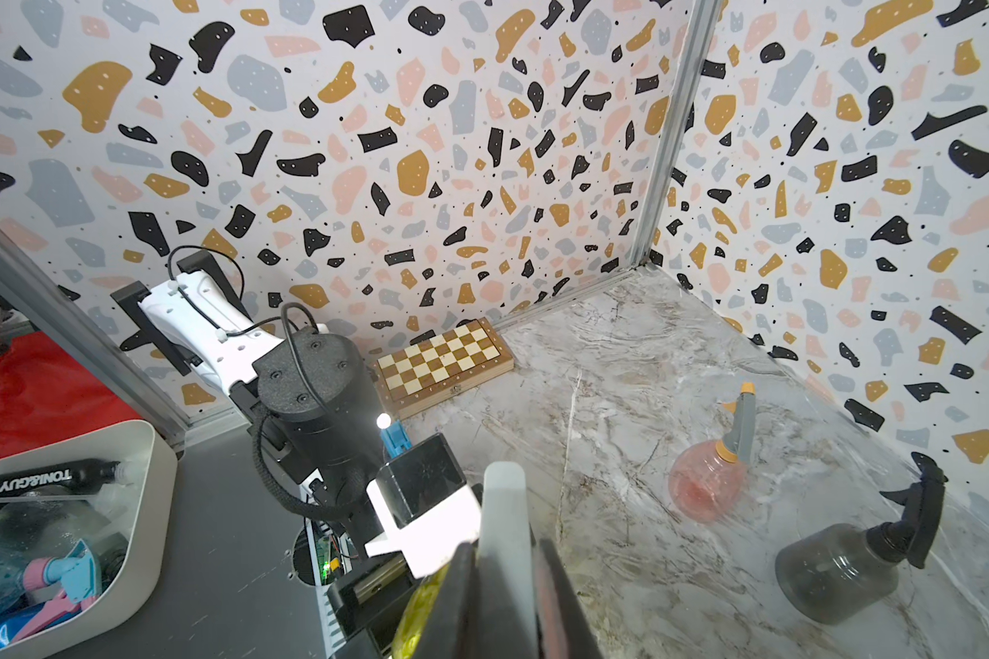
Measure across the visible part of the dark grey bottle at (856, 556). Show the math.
Actual size ≈ 20.9 cm
Endpoints: (793, 603), (943, 492)
Apparent size = √((943 - 793)² + (603 - 492)²) = 187 px
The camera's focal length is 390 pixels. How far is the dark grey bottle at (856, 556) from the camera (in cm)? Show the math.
Distance from the camera = focal length × actual size / apparent size = 390 × 20.9 / 187 = 43.6 cm
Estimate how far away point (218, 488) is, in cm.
57.9
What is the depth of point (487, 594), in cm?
8.0
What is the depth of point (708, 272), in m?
0.840
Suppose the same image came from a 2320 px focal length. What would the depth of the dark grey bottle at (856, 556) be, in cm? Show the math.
Distance from the camera = focal length × actual size / apparent size = 2320 × 20.9 / 187 = 259.3 cm
